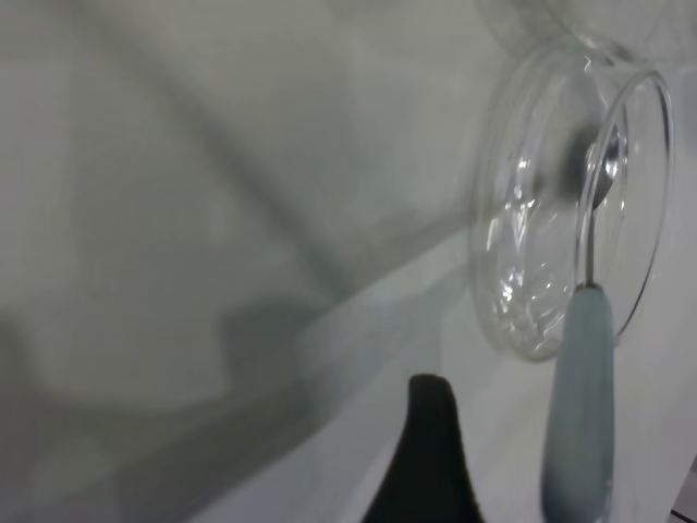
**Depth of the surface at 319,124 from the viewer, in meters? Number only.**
0.123

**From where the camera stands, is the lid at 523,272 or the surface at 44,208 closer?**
surface at 44,208

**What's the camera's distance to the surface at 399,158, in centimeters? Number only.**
14.4

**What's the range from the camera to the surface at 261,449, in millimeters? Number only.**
126

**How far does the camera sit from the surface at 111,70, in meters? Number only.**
0.090

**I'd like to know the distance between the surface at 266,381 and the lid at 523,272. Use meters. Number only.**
0.107

